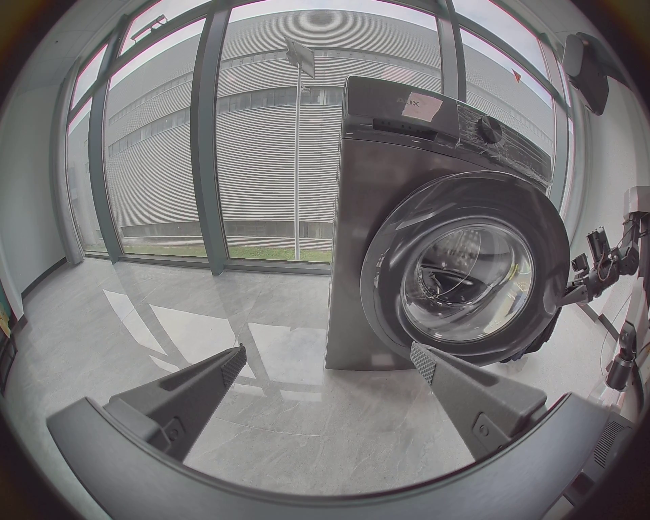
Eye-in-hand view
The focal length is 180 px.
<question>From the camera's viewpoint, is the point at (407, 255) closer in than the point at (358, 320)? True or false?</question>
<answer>True.</answer>
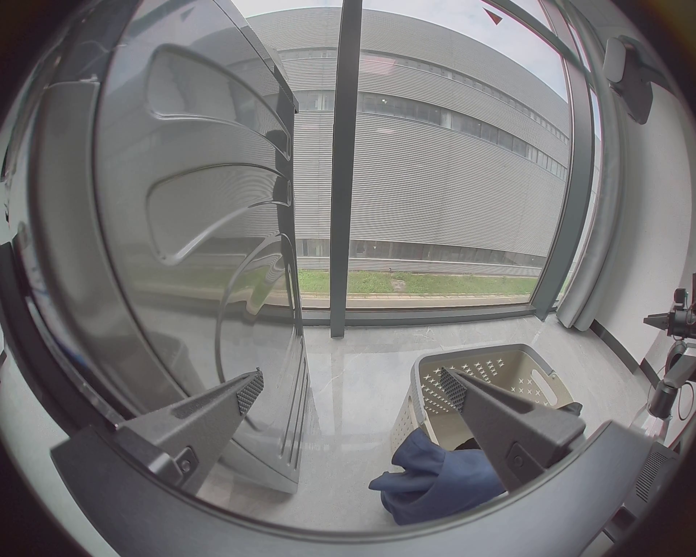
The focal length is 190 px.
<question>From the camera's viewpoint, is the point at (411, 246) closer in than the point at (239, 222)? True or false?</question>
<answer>False.</answer>
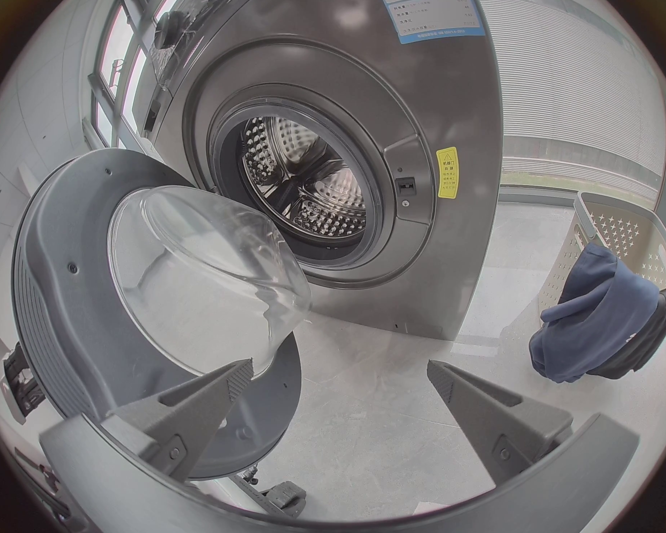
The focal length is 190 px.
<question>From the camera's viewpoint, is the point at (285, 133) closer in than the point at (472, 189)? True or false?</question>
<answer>False.</answer>
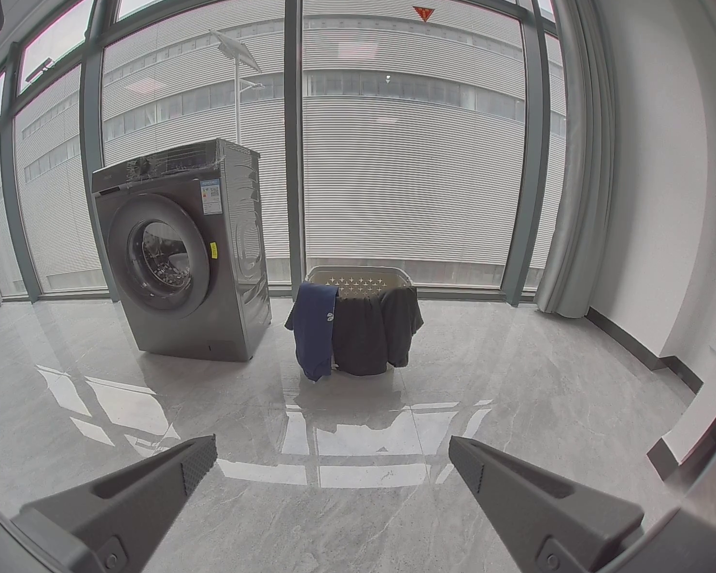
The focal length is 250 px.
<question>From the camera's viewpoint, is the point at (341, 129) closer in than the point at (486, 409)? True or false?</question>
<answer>False.</answer>
